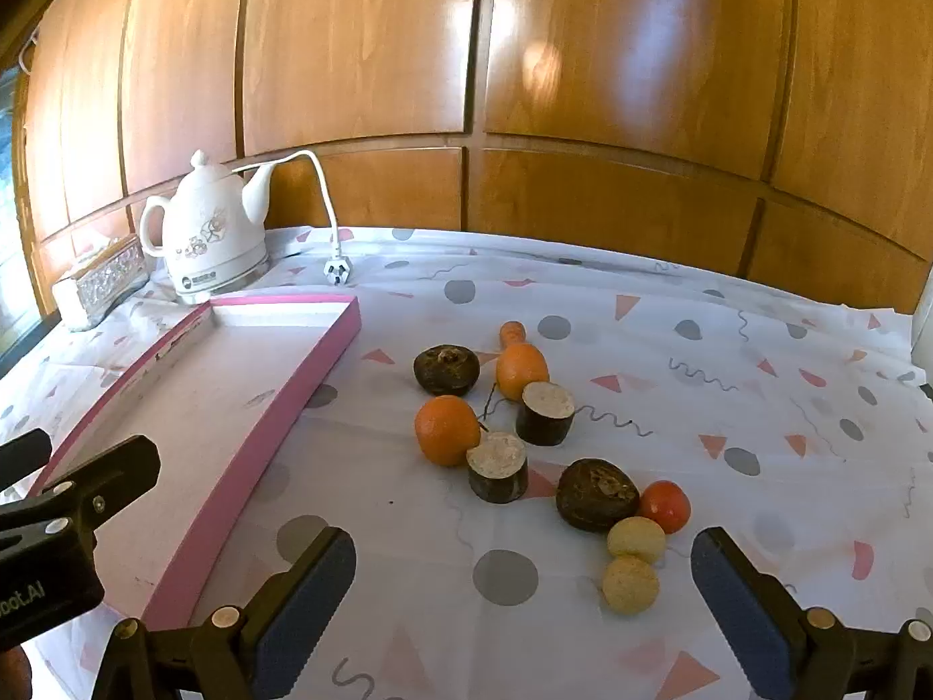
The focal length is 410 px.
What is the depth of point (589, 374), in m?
0.327
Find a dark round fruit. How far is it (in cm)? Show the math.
Position in the image: (448, 370)
Opposite edges: (413, 370), (479, 370)
Apparent size = 479 − 413 = 66 px
Real size ≈ 4.6 cm
Distance = focal length × real size / apparent size = 410 × 4.6 / 66 = 28.6 cm
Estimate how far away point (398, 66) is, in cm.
37.3
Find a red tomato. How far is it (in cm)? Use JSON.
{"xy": [664, 503], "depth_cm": 20.2}
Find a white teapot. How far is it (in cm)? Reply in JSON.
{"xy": [214, 249], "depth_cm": 37.2}
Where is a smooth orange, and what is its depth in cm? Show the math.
Position in the image: (444, 424)
Opposite edges: (435, 398), (459, 463)
Apparent size = √((459 − 435)² + (463 − 398)²) = 69 px
Real size ≈ 3.9 cm
Distance = focal length × real size / apparent size = 410 × 3.9 / 69 = 23.2 cm
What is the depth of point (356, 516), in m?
0.199
